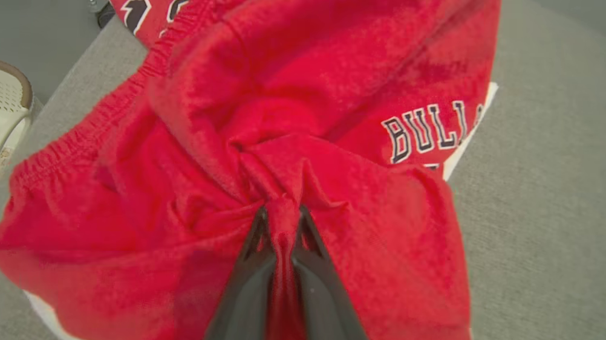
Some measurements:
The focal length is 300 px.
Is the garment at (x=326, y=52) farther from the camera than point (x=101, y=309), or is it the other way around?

the garment at (x=326, y=52)

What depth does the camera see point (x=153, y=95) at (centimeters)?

12.8 centimeters

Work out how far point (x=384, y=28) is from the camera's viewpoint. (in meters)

0.132 meters

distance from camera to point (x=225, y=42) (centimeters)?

12.3 centimeters

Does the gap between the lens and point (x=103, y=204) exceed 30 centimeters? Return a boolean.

false

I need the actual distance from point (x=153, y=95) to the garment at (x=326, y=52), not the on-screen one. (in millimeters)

78 millimeters

